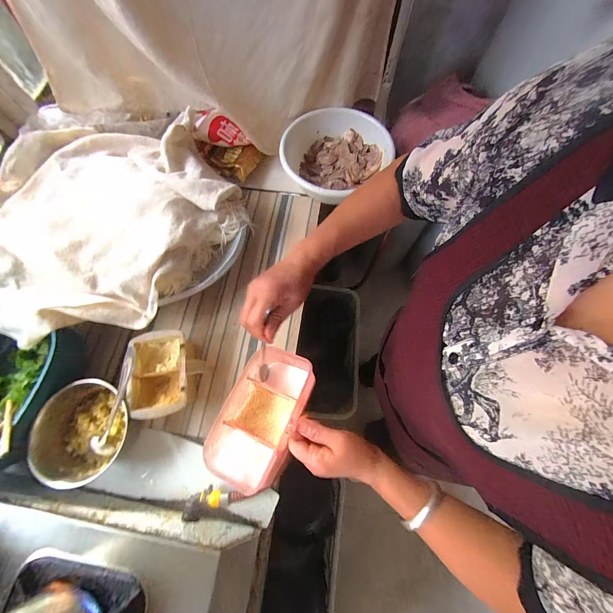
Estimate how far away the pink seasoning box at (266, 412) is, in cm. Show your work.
Opposite edges: (296, 355), (229, 488)
Physical span parallel to the image plane: about 21.7 cm
Apparent span = sqrt((296 - 229)^2 + (488 - 355)^2) = 149 px
Focal length: about 270 px
Depth = focal length * physical span / apparent span = 270 * 21.7 / 149 = 39.3 cm
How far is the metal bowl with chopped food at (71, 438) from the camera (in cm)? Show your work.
Opposite edges: (77, 381), (77, 487)
Physical span parallel to the image plane: about 18.5 cm
Apparent span = 487 - 381 = 106 px
Depth = focal length * physical span / apparent span = 270 * 18.5 / 106 = 47.1 cm
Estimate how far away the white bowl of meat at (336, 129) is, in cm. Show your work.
Opposite edges: (293, 181), (374, 117)
Physical span parallel to the image plane: about 24.7 cm
Apparent span = sqrt((374 - 293)^2 + (181 - 117)^2) = 103 px
Depth = focal length * physical span / apparent span = 270 * 24.7 / 103 = 64.7 cm
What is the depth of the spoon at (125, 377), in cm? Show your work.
Opposite edges: (128, 346), (99, 455)
Physical span parallel to the image plane: about 19.2 cm
Apparent span = sqrt((128 - 99)^2 + (455 - 346)^2) = 113 px
Depth = focal length * physical span / apparent span = 270 * 19.2 / 113 = 45.9 cm
